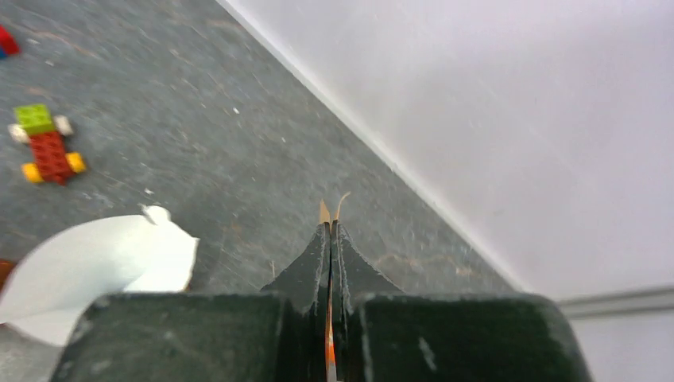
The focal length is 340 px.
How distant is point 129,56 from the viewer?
0.586 meters

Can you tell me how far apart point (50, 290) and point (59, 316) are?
1.8 centimetres

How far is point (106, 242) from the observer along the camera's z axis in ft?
0.817

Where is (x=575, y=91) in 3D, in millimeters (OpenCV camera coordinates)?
(296, -124, 419)

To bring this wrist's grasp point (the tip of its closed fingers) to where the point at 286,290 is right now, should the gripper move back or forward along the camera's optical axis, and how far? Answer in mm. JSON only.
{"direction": "back", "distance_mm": 70}

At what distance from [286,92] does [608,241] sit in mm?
584

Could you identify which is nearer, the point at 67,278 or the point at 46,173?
the point at 67,278

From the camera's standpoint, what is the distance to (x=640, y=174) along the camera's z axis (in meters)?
0.427

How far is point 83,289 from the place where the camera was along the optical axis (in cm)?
23.6

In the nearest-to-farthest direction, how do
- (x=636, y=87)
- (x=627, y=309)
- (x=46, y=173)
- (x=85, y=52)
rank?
(x=636, y=87) < (x=46, y=173) < (x=627, y=309) < (x=85, y=52)

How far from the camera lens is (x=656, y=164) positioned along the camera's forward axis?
1.341 feet

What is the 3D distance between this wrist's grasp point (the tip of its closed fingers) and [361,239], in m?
0.443

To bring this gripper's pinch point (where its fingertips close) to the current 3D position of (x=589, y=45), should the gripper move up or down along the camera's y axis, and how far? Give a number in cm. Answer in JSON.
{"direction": "up", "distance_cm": 18.2}

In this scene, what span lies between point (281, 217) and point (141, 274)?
0.999 feet

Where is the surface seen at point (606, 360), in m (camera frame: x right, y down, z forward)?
(0.389, 0.241, 0.489)

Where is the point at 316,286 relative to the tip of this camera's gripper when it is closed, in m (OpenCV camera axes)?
(-0.003, 0.006, -0.068)

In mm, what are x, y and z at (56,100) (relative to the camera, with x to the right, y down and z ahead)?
(-423, -138, 515)

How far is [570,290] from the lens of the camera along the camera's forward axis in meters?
0.597

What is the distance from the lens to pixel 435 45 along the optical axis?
1.632ft

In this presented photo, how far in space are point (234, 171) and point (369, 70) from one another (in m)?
0.289

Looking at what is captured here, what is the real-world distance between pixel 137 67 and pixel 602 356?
0.863m

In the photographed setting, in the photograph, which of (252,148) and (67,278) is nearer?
(67,278)

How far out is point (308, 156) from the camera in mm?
620

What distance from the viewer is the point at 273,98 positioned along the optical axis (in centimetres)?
64.7

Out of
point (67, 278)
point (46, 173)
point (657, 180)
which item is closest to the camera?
point (67, 278)

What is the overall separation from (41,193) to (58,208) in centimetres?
3.0

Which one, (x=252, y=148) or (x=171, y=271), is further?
(x=252, y=148)
